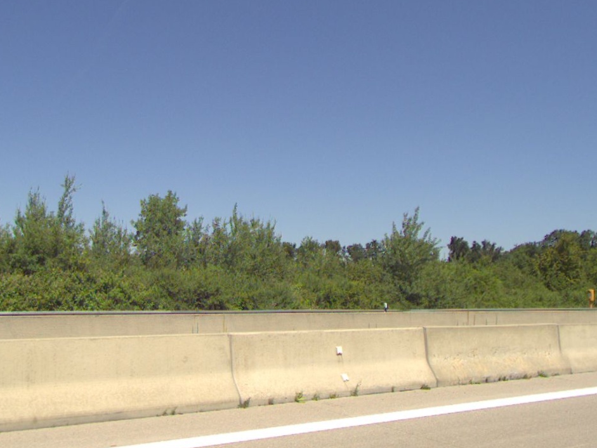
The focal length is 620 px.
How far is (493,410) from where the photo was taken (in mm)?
7546

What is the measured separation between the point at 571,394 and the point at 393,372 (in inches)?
87.2

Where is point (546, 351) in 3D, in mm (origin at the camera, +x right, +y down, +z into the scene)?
(4261, 2169, 11704)

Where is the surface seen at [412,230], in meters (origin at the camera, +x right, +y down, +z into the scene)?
(8.10, 0.50, 47.92)

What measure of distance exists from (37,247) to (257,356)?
90.4ft

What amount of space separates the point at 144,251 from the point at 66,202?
5.52 m

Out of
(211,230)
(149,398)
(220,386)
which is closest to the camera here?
(149,398)

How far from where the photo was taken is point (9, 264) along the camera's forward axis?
3031 cm

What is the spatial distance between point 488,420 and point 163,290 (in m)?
28.3

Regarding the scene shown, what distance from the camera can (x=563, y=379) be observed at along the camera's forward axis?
1006 cm

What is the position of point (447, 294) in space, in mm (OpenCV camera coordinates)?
(10847, 5128, 48830)

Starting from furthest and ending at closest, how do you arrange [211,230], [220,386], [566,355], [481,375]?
[211,230], [566,355], [481,375], [220,386]

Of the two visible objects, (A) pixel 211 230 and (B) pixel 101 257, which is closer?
(B) pixel 101 257

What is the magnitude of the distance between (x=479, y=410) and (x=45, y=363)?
4.87 metres

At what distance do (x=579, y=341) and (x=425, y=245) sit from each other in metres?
35.5

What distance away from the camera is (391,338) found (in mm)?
9304

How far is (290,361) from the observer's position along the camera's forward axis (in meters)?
8.03

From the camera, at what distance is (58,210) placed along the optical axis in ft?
114

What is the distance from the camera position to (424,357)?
9642 millimetres

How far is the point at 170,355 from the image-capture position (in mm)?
6895

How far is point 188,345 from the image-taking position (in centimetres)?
706

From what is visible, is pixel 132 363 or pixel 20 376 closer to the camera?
pixel 20 376

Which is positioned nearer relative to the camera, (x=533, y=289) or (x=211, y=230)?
(x=211, y=230)
